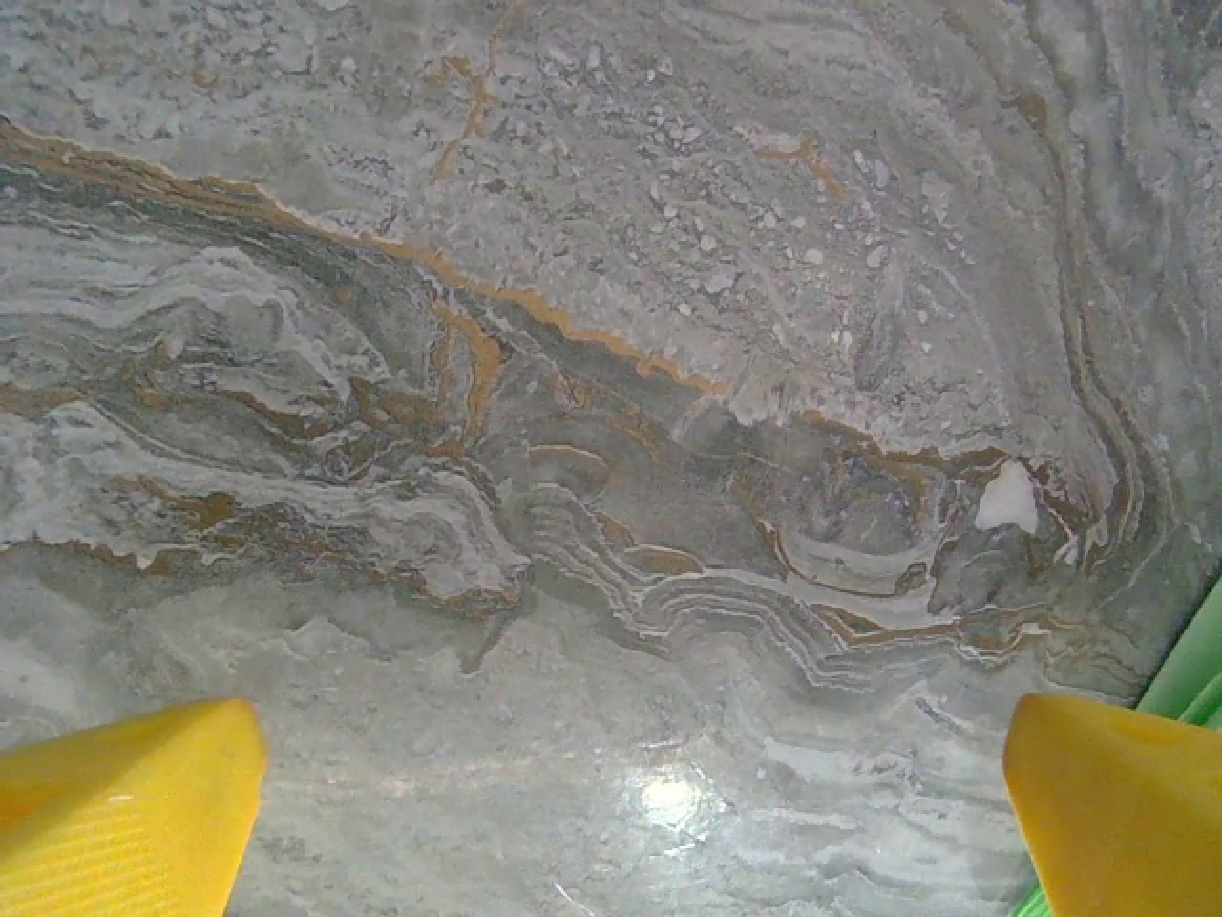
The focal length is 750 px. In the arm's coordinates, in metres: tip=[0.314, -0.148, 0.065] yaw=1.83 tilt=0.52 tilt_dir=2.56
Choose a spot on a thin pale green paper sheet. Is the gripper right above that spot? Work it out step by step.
Thin pale green paper sheet: at (1186, 688)
Where the gripper would land: (522, 620)
Error right in the picture ~ 0.197 m
Error up in the picture ~ -0.046 m
Picture right, in the arm's axes = (cos(yaw), sin(yaw)) = (cos(1.83), sin(1.83)) = (-0.256, 0.967)
Picture up, in the arm's axes = (-sin(yaw), cos(yaw)) = (-0.967, -0.256)
Move = error right * picture right + error up * picture up = 0.197 * (-0.256, 0.967) + (-0.046) * (-0.967, -0.256) = (-0.006, 0.202) m
New position = tip + move = (0.314, -0.148) + (-0.006, 0.202) = (0.308, 0.054) m
Length of the move = sqrt((-0.006)**2 + 0.202**2) = 0.202 m
Lined up (within 0.02 m)? 0.202 >= 0.02, so no
